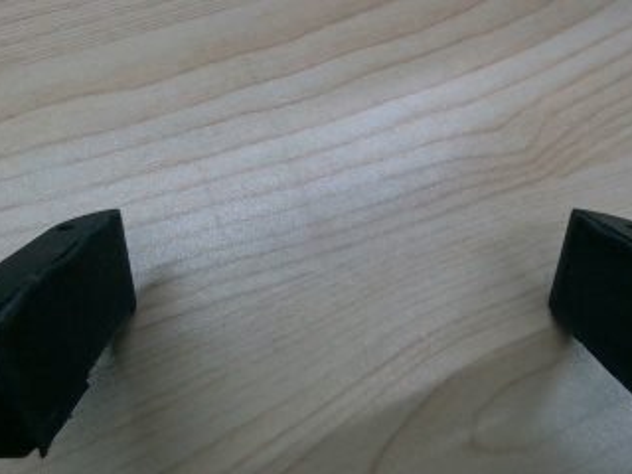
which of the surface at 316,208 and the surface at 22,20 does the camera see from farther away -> surface at 22,20
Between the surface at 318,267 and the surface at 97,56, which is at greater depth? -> surface at 97,56
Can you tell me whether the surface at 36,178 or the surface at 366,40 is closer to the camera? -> surface at 36,178
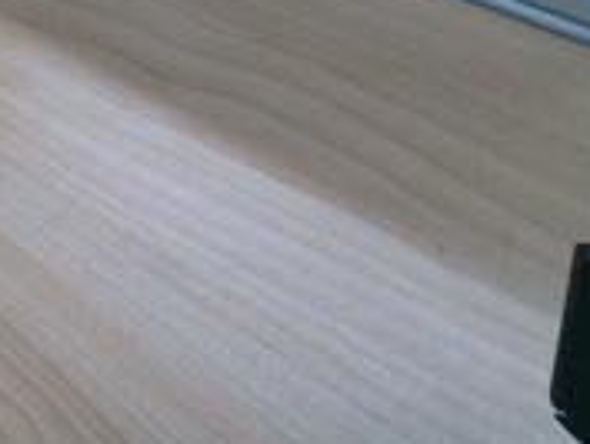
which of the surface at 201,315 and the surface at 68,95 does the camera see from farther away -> surface at 68,95
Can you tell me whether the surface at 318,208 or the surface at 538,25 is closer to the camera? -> surface at 318,208
